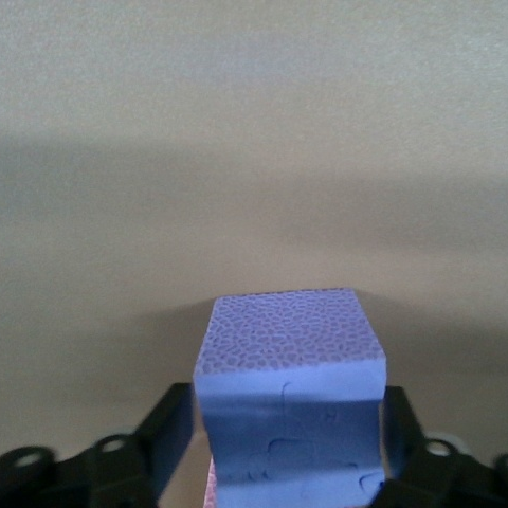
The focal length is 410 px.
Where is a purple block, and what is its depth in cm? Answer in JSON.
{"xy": [290, 370], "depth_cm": 12.2}
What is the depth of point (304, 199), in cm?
16.2
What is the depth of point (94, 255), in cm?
16.3
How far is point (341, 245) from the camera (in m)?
0.17
